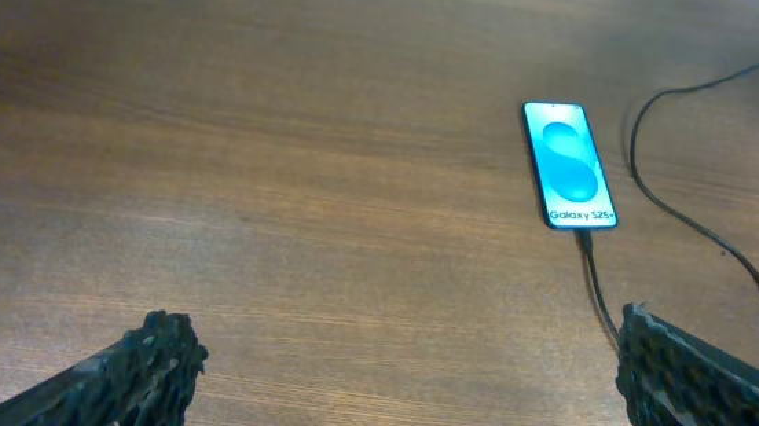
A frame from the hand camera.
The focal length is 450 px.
- Where does the phone sit laterally compared with the fingertips, in mm? A rough figure will do. Tell me briefly.
- My estimate is 168 millimeters to the right.
- how far do the fingers have to go forward to get to the phone
Measure in mm. A rough figure will do. Tell me briefly.
- 341 millimeters.
